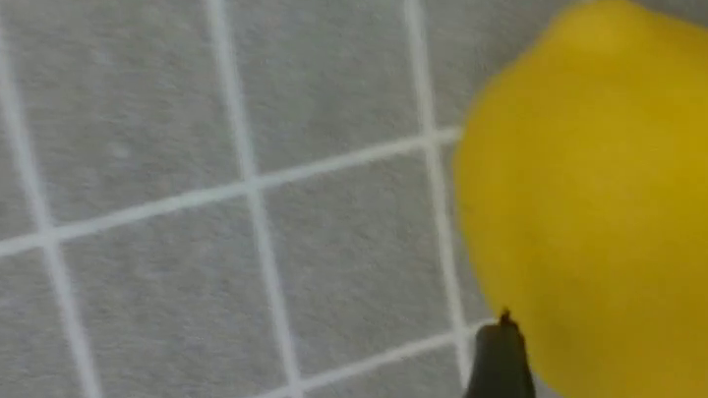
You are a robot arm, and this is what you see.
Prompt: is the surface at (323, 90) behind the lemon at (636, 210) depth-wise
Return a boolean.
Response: True

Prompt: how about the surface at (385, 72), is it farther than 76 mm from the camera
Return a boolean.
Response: True

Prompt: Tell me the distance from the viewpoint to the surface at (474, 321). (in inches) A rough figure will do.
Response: About 8 in.

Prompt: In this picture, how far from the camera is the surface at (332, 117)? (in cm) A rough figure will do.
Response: About 19 cm.

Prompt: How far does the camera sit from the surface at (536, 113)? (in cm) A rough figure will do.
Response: About 15 cm.

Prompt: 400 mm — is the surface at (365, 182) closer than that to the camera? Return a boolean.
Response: True

